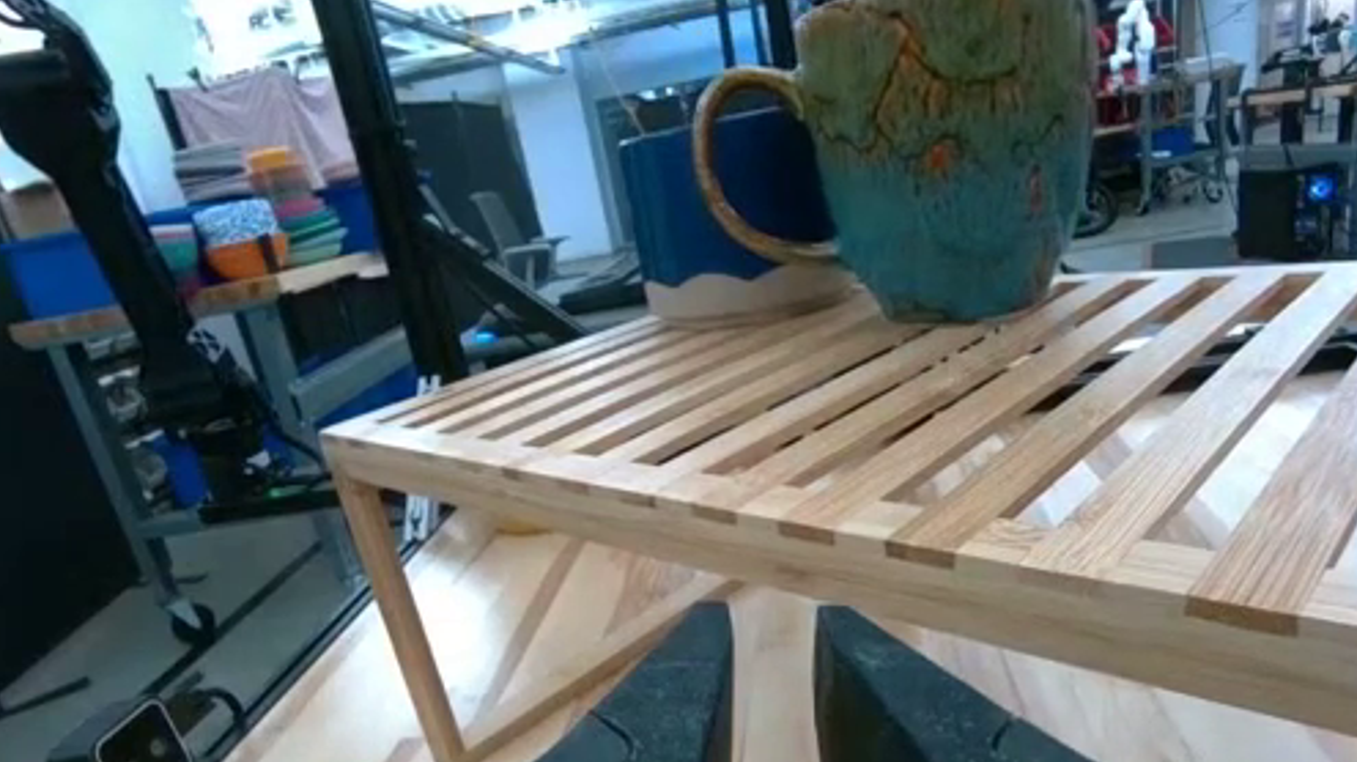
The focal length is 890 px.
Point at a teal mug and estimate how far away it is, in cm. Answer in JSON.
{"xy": [938, 89], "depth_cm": 30.0}
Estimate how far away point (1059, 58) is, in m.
0.30
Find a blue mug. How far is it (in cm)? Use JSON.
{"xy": [714, 280], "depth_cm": 41.3}
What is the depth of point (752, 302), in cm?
41.4
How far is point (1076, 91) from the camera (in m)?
0.31
